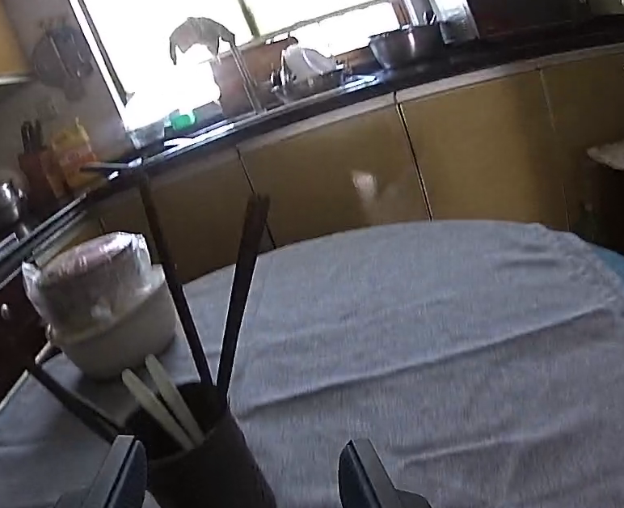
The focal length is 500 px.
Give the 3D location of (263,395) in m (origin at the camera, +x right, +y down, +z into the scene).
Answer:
(-0.045, 0.136, 0.461)

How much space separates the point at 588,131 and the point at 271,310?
112.2 cm

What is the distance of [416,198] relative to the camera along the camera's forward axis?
4.273 feet

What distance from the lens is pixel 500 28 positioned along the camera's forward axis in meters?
1.31

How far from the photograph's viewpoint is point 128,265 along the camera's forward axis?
58.1cm

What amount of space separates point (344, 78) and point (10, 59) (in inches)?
46.62

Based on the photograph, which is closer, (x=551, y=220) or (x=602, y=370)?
(x=602, y=370)

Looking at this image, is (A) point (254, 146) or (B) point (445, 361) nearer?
(B) point (445, 361)

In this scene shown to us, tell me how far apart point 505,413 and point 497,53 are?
1.12m

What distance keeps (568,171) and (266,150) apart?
84.4 cm

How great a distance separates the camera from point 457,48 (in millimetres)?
1454

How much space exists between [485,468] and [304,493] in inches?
5.20

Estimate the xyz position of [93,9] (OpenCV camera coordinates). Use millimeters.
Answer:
(-801, -985, 1638)

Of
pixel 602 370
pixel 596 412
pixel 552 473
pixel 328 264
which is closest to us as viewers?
pixel 552 473

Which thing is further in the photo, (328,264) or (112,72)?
(112,72)

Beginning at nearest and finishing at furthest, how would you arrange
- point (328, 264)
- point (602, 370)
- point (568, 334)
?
point (602, 370), point (568, 334), point (328, 264)

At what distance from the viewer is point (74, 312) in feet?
1.77

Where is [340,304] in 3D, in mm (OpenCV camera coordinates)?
(34, 59, 581)

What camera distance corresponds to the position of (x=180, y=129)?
1789mm

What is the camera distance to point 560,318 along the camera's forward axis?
422 millimetres

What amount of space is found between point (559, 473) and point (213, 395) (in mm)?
236

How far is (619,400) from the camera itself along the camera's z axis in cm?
30.8

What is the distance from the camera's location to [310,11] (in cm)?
171.0
